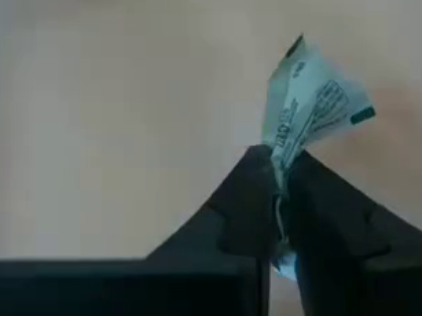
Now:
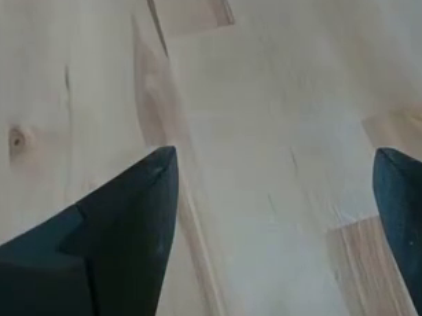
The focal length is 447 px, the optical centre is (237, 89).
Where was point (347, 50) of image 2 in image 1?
[253, 13]
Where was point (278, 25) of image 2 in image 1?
out of view
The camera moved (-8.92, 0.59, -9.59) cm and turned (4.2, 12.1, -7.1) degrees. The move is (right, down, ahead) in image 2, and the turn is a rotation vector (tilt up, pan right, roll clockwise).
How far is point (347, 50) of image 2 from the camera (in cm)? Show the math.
Match in image 1: (253, 13)
Lens distortion: small
Without the rotation = (253, 13) rotated by (-4.2, -12.1, 7.1) degrees = (166, 42)
Parallax in x = 166 - 347 = -181 px
Pixels from centre = 166 - 237 = -71 px
Depth = (focal length · move right - pixels from centre · move ahead) / parallax = (447 · (-8.92) - (-71) · (-9.59)) / (-181) = (-3987.24 - 680.89) / (-181) = -4668.13 / (-181) = 25.8 cm
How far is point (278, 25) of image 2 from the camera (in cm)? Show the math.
Match in image 1: out of view, so can't triangulate
Estimated depth ≈ 26.6 cm
